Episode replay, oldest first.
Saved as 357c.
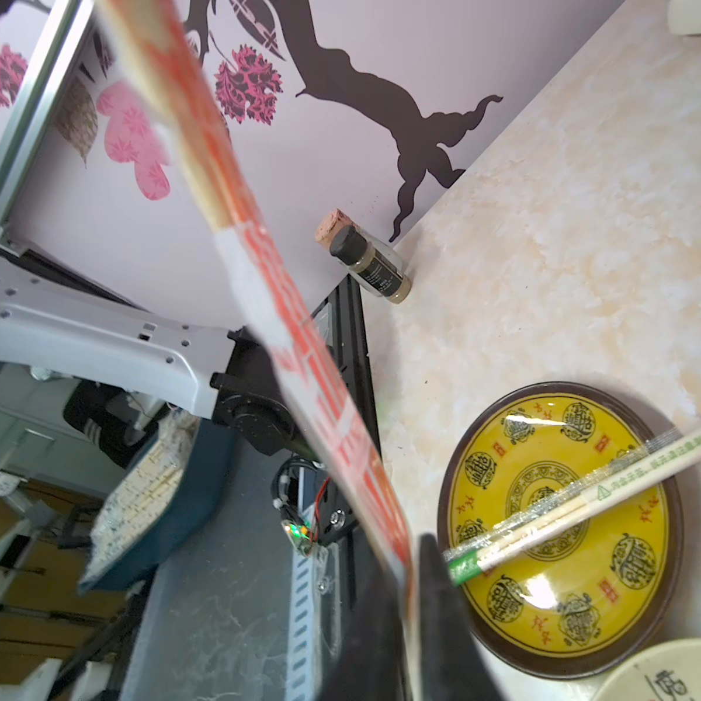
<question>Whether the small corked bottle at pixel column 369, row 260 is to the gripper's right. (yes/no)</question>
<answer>No.</answer>
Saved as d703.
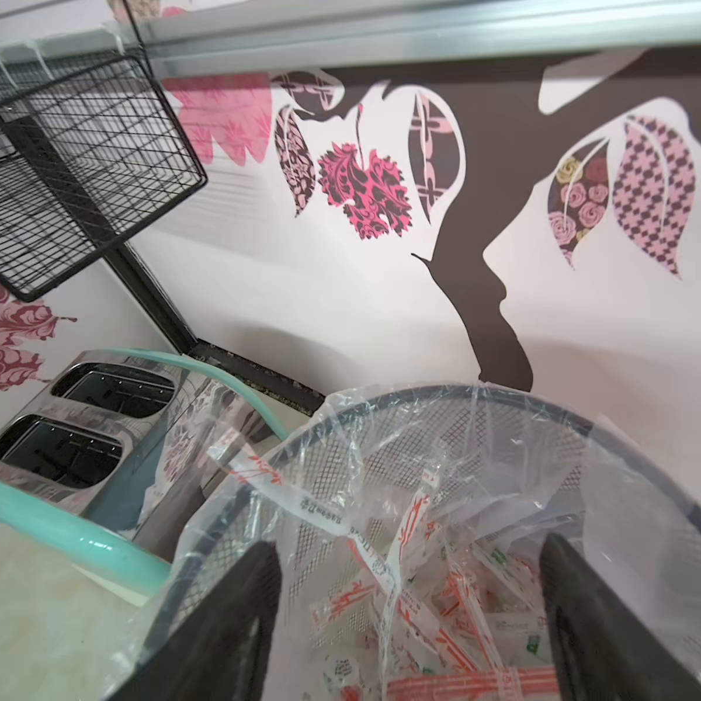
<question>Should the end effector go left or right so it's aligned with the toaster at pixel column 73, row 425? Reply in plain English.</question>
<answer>That's left.</answer>
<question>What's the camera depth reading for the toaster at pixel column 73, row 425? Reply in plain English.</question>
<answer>Depth: 33.9 cm.</answer>
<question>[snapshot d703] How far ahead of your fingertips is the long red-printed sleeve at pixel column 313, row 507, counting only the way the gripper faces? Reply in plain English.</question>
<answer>Something like 8.0 cm.</answer>
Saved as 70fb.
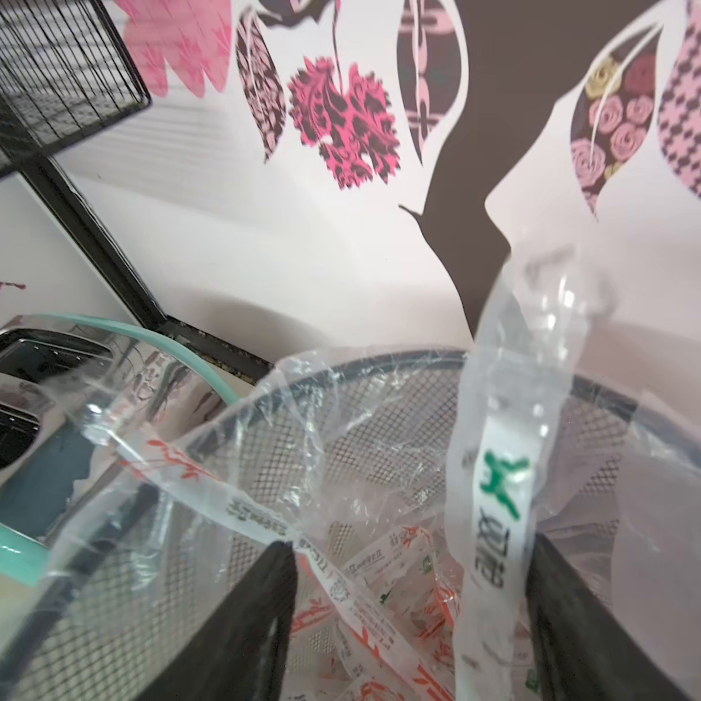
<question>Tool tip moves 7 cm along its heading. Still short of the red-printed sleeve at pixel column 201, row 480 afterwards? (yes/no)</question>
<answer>No.</answer>
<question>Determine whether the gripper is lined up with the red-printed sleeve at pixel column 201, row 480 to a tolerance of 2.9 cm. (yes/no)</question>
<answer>No.</answer>
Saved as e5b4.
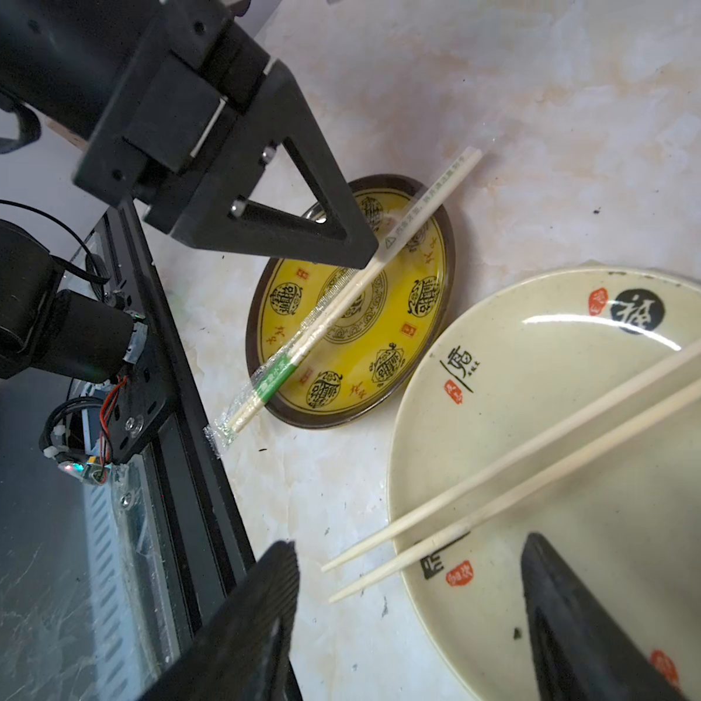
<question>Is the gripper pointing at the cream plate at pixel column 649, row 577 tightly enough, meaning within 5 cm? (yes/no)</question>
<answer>No.</answer>
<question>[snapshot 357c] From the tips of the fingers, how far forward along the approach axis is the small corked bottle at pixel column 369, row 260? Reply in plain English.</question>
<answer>39.2 cm forward.</answer>
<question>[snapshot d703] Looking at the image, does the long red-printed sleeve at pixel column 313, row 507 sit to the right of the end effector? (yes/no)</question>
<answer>No.</answer>
